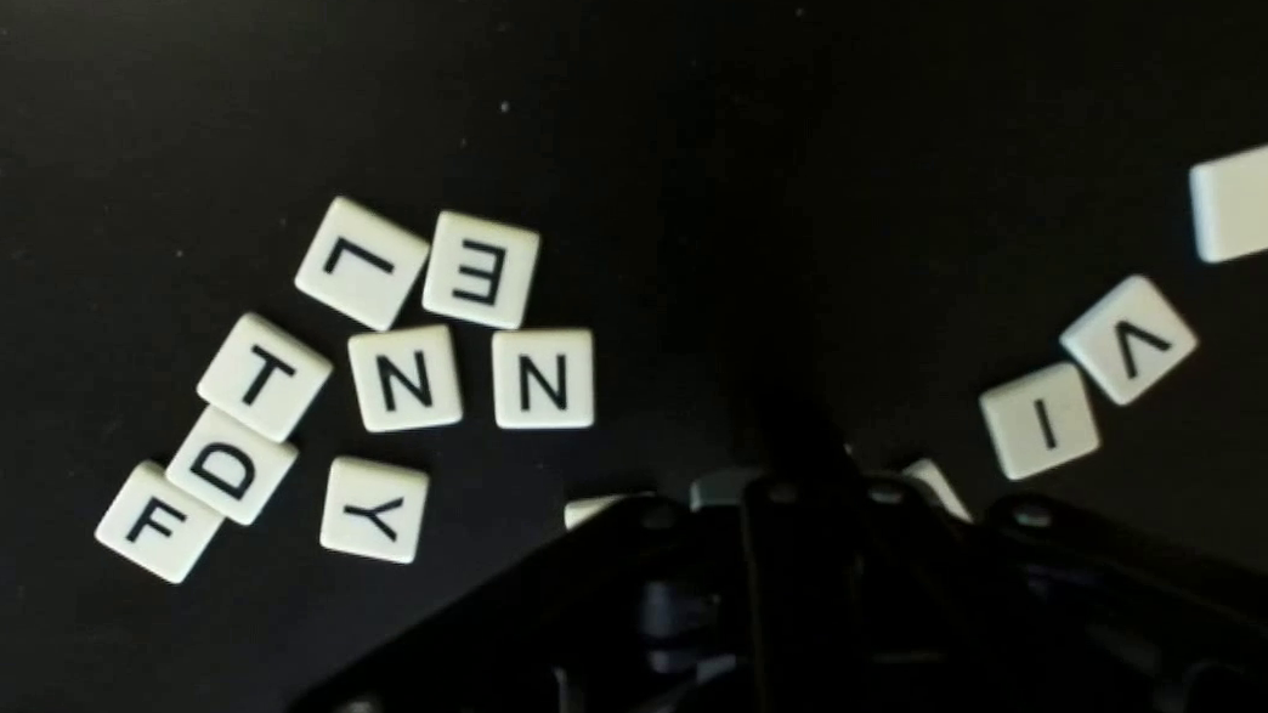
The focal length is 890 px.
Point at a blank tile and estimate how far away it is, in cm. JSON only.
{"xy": [1249, 202], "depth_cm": 16.2}
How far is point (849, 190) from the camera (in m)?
0.160
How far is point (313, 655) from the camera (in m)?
0.183
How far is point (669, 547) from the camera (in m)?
0.116
